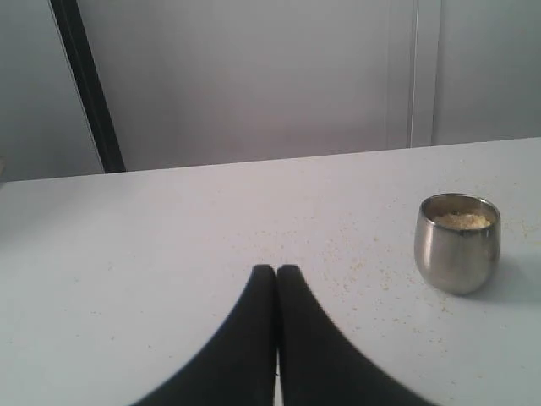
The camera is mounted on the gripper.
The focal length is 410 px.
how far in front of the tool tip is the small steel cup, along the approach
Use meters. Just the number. 0.216
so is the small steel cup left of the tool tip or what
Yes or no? no
